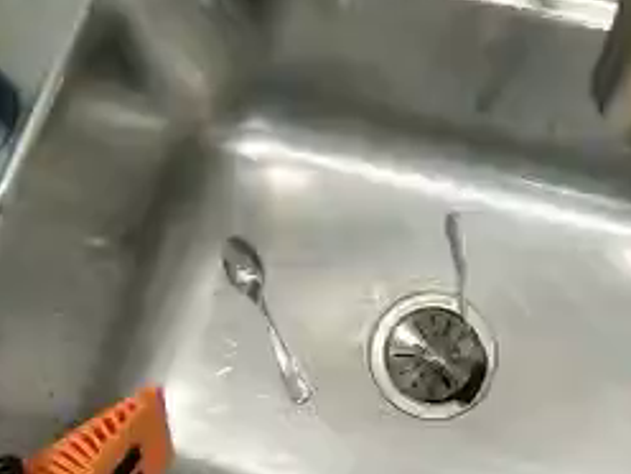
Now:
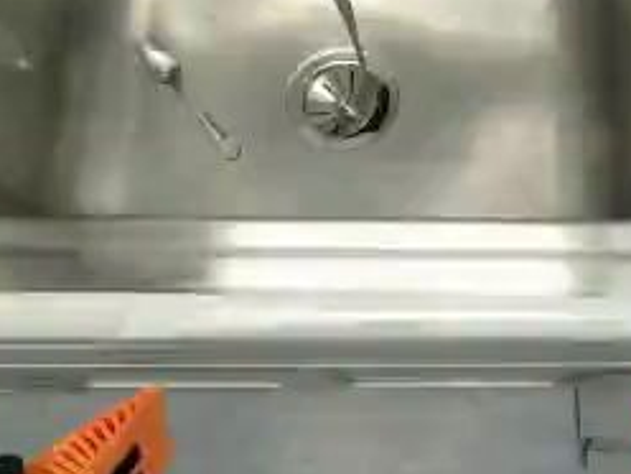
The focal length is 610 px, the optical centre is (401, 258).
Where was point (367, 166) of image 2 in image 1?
[448, 446]
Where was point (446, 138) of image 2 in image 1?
[539, 433]
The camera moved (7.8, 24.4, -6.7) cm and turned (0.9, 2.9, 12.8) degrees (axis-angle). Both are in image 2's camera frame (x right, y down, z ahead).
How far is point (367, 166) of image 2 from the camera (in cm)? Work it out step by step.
Same point in image 1: (448, 446)
Lens distortion: small
With the camera's turn undone = (448, 446) rotated by (-0.9, -2.9, -12.8) degrees = (459, 444)
Shift in y = 444 − 166 = 278 px
Pixels from centre = 444 − 258 = 186 px
Depth = (focal length × move down − pixels from centre × move ahead) ÷ shift = (610 × 24.4 − 186 × (-6.7)) ÷ 278 = (14884 − (-1246.2)) ÷ 278 = 16130.2 ÷ 278 = 58.0 cm
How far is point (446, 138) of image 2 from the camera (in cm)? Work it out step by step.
Same point in image 1: (539, 433)
Lens distortion: small
With the camera's turn undone = (539, 433) rotated by (-0.9, -2.9, -12.8) degrees = (544, 410)
Shift in y = 410 − 138 = 272 px
Pixels from centre = 410 − 258 = 152 px
Depth = (focal length × move down − pixels from centre × move ahead) ÷ shift = (610 × 24.4 − 152 × (-6.7)) ÷ 272 = (14884 − (-1018.4)) ÷ 272 = 15902.4 ÷ 272 = 58.5 cm
